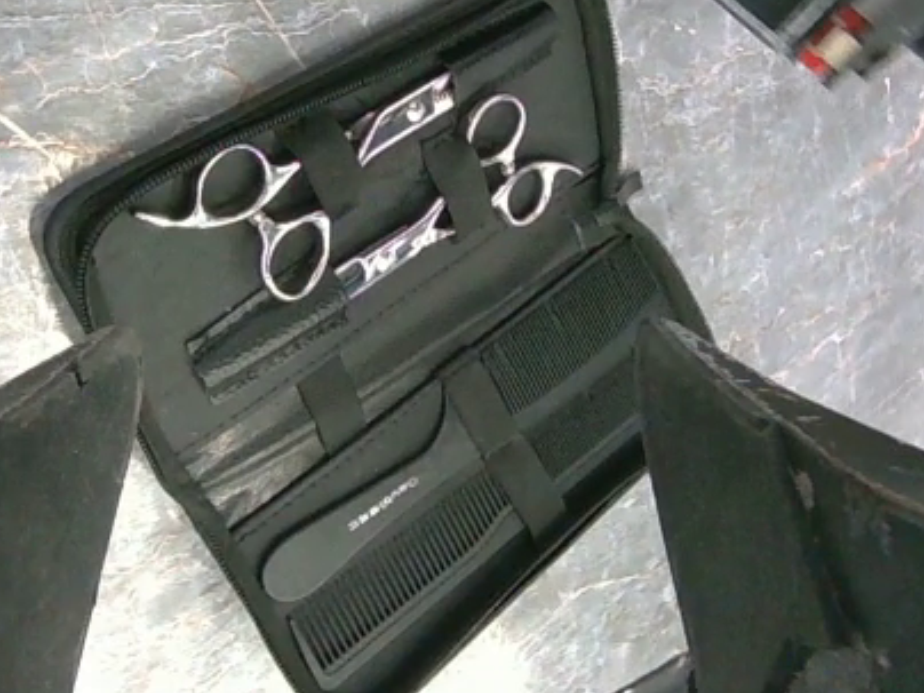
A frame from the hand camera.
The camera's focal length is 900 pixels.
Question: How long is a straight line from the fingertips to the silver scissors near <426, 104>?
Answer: 165 millimetres

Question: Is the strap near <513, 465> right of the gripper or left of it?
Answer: Right

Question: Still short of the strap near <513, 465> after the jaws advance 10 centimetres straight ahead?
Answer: No

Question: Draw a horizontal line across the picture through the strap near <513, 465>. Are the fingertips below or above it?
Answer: Above

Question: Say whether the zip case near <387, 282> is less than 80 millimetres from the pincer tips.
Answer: No

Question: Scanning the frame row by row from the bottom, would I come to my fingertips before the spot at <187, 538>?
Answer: No

